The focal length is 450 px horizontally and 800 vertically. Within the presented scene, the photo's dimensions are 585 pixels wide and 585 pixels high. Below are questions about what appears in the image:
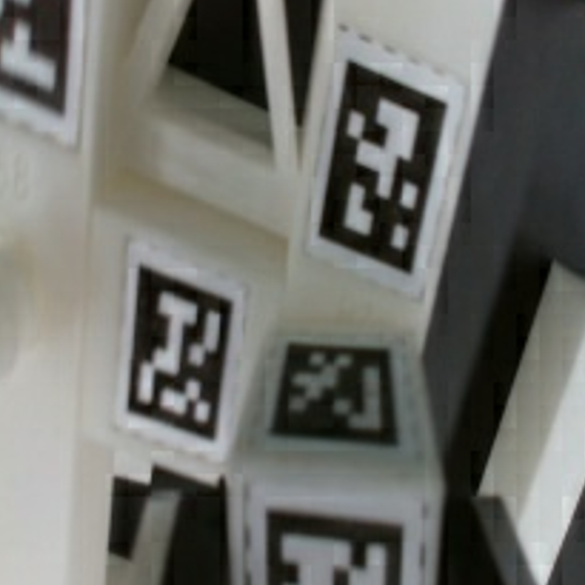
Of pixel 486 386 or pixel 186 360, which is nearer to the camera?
pixel 186 360

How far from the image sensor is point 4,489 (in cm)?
11.1

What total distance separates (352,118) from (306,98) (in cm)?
9.8

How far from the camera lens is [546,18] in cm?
17.7

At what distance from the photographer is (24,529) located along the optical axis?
4.45 inches

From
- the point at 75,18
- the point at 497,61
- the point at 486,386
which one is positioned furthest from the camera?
the point at 486,386

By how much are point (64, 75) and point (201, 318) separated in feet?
0.13

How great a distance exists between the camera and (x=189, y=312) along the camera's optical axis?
10.1 centimetres

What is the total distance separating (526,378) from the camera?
7.98 inches

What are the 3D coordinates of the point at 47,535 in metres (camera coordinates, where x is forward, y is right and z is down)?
(0.113, -0.061, 0.034)

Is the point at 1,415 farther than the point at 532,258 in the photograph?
No

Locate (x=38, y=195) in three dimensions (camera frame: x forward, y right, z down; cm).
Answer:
(9.7, -5.5, -1.2)

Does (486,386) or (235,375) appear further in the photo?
(486,386)

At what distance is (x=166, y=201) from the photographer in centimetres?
10.4

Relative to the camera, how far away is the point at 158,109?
0.10 meters

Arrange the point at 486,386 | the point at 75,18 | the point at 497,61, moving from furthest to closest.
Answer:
the point at 486,386 > the point at 497,61 > the point at 75,18

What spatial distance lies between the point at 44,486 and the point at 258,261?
62mm

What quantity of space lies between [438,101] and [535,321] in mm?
144

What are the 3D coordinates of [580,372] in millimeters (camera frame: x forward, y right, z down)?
(175, 111, 17)

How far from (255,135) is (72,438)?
0.196 feet

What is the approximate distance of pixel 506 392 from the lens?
21.3 centimetres

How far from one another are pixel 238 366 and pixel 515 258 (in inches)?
5.78

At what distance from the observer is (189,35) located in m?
0.18
